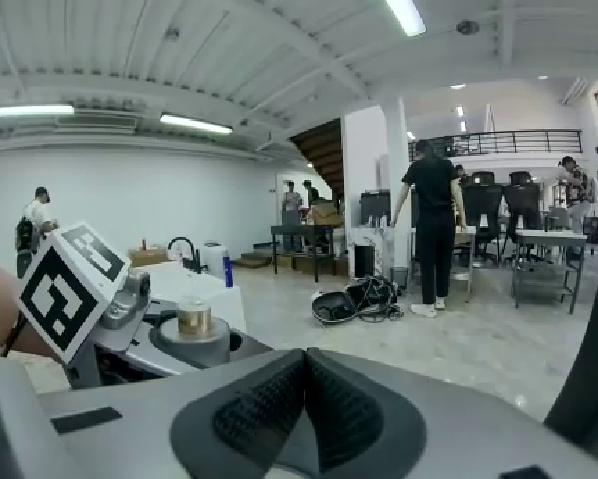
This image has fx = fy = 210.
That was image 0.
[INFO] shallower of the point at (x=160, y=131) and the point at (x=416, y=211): The point at (x=416, y=211).
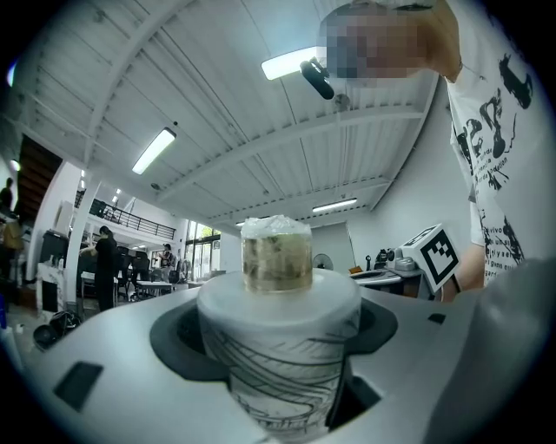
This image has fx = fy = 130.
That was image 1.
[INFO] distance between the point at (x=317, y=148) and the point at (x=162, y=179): 11.1 ft.
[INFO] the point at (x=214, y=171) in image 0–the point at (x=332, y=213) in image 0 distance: 10.1 ft.
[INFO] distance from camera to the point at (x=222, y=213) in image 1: 14.4 ft.
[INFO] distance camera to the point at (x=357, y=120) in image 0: 11.7 ft.
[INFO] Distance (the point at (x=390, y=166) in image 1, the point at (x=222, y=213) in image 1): 16.9 ft.
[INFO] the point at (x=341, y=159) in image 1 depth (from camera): 7.8 ft.
